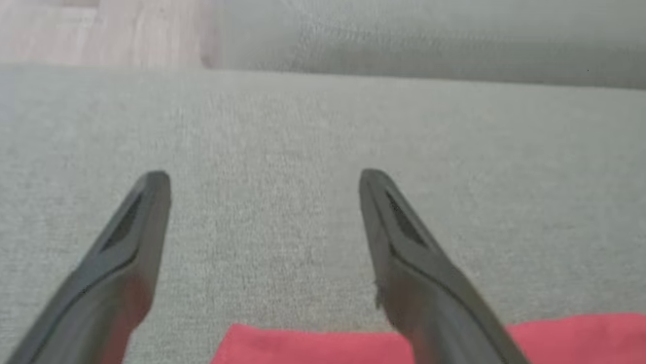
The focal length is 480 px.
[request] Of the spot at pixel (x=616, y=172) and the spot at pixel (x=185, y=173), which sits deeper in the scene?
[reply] spot at pixel (x=616, y=172)
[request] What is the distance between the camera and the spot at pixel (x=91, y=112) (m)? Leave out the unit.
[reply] 0.253
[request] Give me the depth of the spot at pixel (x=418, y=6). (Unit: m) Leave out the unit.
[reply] 0.480
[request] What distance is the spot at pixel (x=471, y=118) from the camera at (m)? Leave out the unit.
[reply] 0.313
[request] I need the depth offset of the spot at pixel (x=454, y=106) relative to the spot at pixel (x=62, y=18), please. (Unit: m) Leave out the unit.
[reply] -0.618
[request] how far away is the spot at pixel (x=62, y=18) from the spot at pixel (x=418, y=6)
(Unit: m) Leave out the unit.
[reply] 0.816
